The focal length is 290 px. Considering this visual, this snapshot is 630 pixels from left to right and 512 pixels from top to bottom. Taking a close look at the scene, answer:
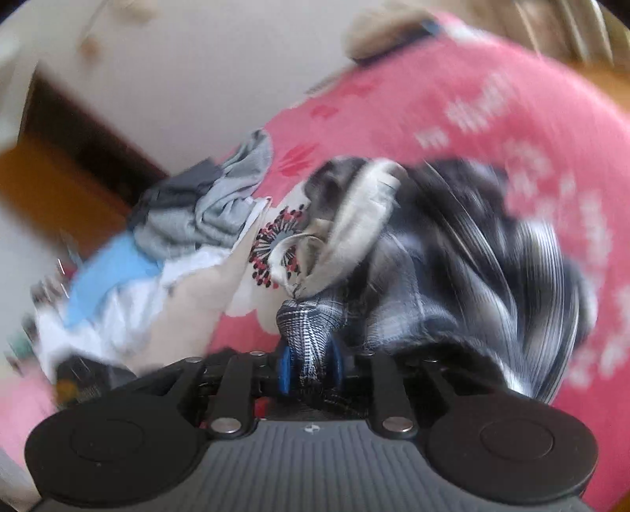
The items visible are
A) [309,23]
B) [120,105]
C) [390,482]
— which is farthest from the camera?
[120,105]

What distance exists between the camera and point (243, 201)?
18.39 inches

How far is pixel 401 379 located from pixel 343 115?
515 millimetres

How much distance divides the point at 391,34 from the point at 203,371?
700mm

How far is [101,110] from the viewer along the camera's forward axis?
139.1cm

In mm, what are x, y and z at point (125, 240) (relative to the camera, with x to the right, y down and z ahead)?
(-338, -59, 456)

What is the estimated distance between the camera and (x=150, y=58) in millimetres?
1141

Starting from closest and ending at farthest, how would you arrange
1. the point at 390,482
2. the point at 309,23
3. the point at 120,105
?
the point at 390,482 → the point at 309,23 → the point at 120,105

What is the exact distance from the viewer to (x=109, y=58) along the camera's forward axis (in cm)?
108.8

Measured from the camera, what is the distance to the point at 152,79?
126.0cm

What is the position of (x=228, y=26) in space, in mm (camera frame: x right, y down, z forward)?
(-422, -1222, 1042)

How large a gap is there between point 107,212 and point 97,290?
2076 mm

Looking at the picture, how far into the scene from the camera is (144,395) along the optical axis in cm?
6.1

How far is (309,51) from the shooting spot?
1.16 m

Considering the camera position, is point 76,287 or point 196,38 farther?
point 196,38

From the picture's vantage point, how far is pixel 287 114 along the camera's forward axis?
0.70 m

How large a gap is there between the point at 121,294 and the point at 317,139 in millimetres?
419

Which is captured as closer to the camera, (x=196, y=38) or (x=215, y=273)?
(x=215, y=273)

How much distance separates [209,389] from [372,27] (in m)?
0.74

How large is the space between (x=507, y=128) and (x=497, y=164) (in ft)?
0.18

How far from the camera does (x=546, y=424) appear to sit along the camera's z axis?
0.05m

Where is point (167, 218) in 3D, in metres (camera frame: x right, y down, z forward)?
(-0.236, -0.088, 0.436)

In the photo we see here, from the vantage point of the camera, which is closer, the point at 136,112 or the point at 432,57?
the point at 432,57
